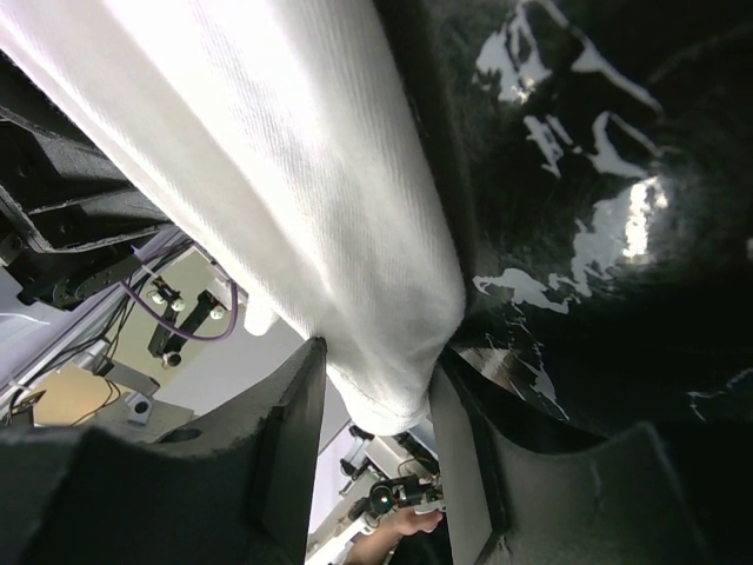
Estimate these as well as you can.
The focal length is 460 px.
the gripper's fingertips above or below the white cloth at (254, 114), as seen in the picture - below
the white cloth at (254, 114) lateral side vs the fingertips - left
